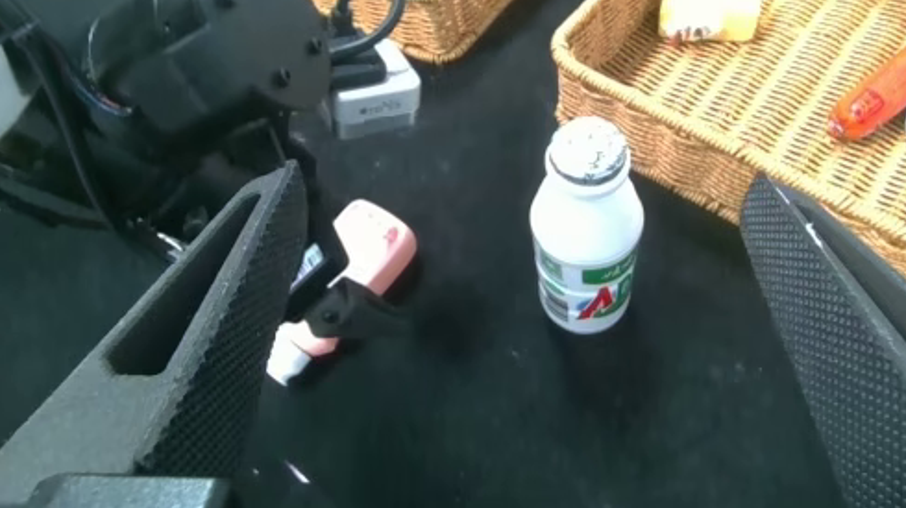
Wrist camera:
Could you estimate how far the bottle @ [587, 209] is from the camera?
24.7 cm
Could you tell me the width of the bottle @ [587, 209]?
4.9 cm
